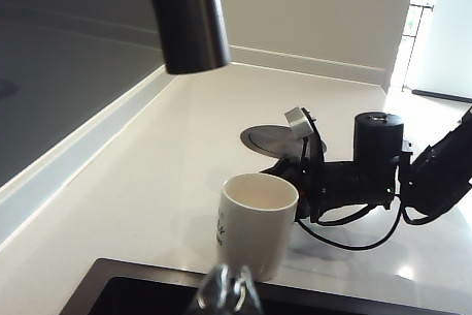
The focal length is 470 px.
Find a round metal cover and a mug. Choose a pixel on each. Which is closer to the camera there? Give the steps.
Round metal cover: at (274, 140), depth ~ 87.3 cm
Mug: at (259, 238), depth ~ 49.0 cm
Compare the depths: 49.0 < 87.3
Closer: mug
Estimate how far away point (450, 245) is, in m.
0.637
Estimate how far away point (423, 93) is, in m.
3.901
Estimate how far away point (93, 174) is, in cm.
68.1
